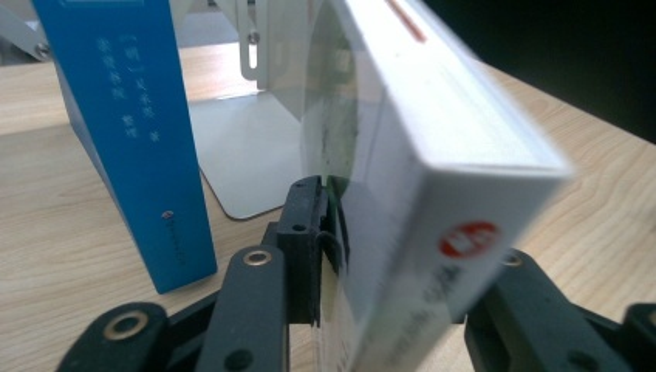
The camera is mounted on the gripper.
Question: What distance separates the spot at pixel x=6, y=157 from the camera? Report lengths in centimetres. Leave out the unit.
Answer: 20.4

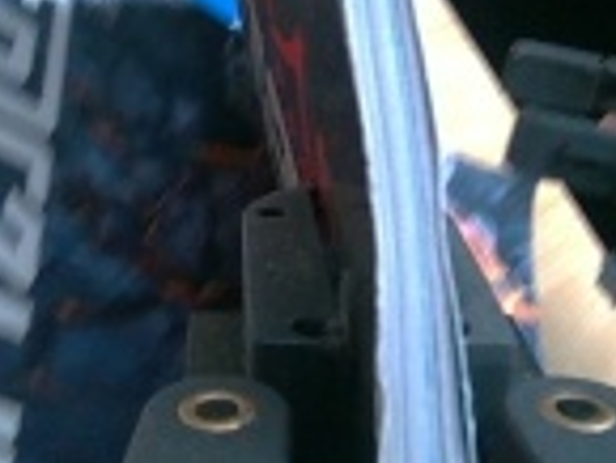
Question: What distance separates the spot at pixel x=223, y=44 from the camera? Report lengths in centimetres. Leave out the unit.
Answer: 29.3

